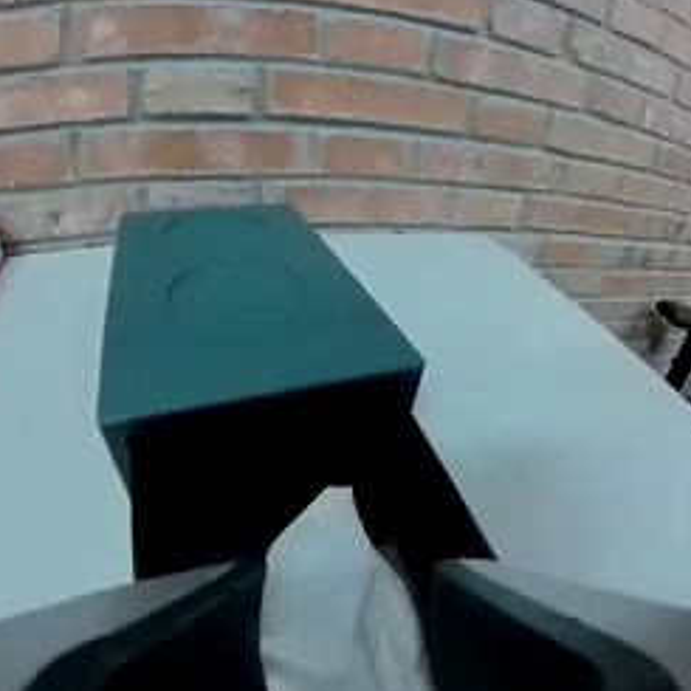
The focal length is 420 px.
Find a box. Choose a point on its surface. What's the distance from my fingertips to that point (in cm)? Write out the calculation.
Where the fingertips would meet: at (364, 557), depth ≈ 11.0 cm
Box: at (258, 382), depth ≈ 18.5 cm
Forward = object depth - fingertip depth = 18.5 - 11.0 = 7.5 cm
Right of the fingertips ≈ -4.2 cm
Down from the fingertips ≈ -4.5 cm
Distance = √(forward² + right² + down²) = √(7.5² + (-4.2)² + (-4.5)²) = 9.7 cm
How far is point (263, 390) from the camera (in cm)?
18.2
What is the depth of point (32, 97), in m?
0.32
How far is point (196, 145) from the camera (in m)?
0.40
